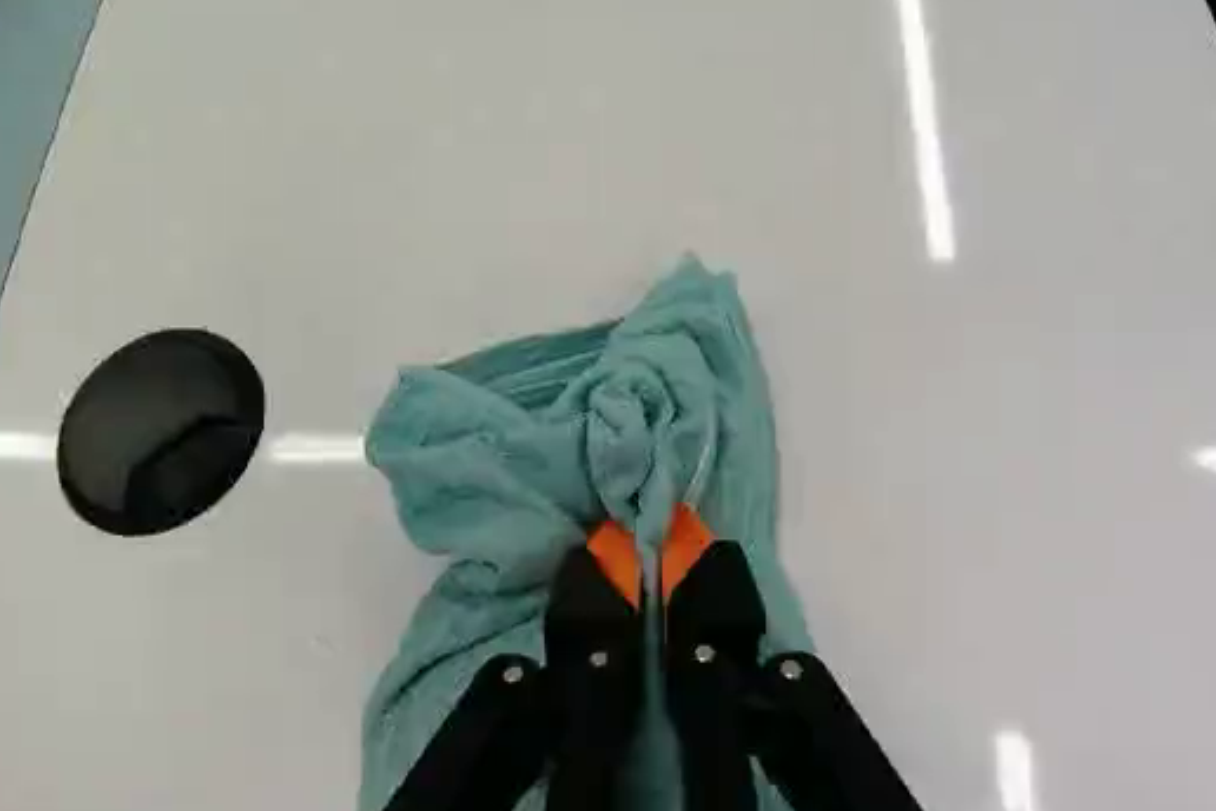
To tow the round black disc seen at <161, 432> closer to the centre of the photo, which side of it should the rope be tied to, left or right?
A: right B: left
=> A
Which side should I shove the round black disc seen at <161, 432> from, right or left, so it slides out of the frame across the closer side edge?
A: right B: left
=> A
